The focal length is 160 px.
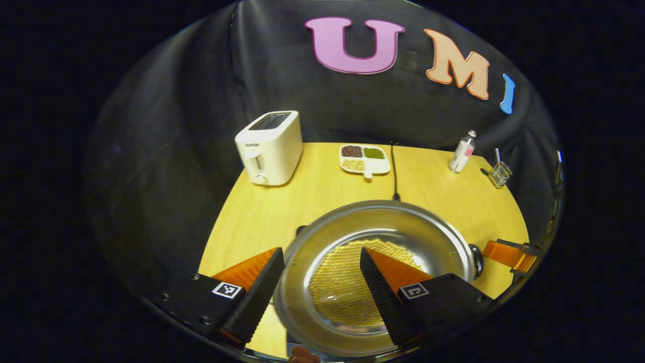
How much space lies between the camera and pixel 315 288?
7.50 inches

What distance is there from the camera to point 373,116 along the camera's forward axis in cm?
51.7

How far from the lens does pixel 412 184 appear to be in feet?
1.35

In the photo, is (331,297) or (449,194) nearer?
(331,297)

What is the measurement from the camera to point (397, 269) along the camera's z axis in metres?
0.09

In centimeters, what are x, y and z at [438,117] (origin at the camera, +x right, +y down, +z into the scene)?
(45.0, -29.7, 45.4)

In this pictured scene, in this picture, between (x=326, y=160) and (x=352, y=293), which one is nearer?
(x=352, y=293)

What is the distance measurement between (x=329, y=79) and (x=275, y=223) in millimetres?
514

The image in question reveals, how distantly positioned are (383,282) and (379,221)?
15.8 centimetres

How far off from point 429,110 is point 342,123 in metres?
0.35

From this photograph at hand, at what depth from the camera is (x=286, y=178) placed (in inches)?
16.31

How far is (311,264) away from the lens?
0.21 meters

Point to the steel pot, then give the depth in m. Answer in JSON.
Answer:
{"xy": [428, 236], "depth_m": 0.202}

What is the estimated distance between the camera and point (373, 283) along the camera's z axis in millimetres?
96

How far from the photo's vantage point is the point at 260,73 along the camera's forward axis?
16.16 inches

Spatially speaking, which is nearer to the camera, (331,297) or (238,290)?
(238,290)

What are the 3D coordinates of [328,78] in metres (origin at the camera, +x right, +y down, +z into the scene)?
(0.020, -0.397, 0.423)

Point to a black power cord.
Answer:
(396,196)

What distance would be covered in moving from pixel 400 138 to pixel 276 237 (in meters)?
0.59
